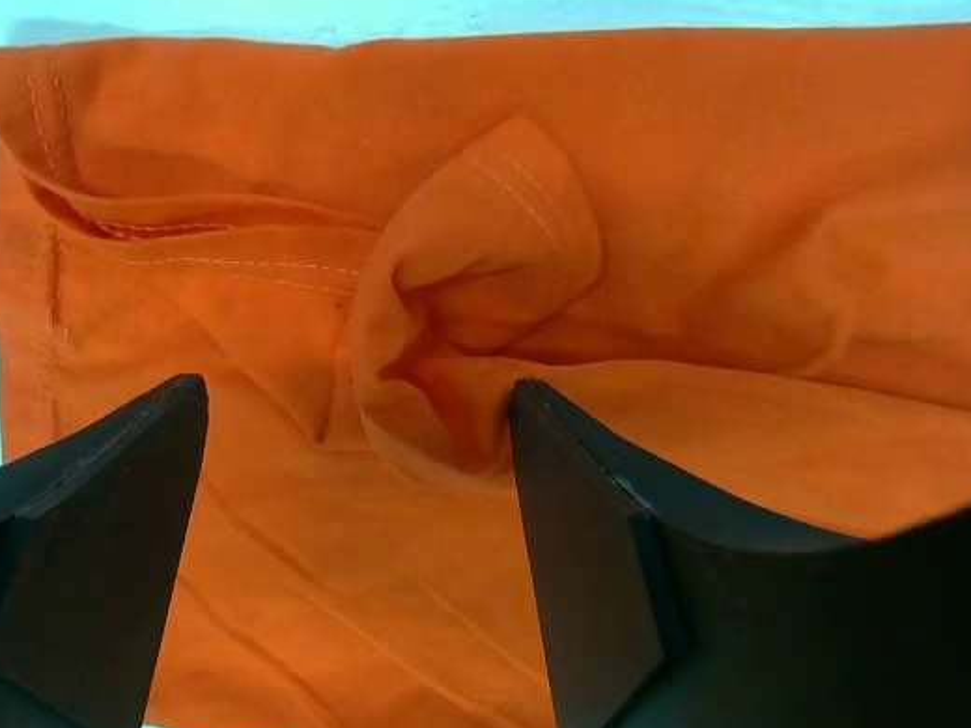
How far laterally do the gripper fingers have to travel to be aligned with the cloth near (710,232)? (in centimeters)
right by 8.6
What is the distance between the camera and the cloth near (710,232)? (in centimeters)
17.9
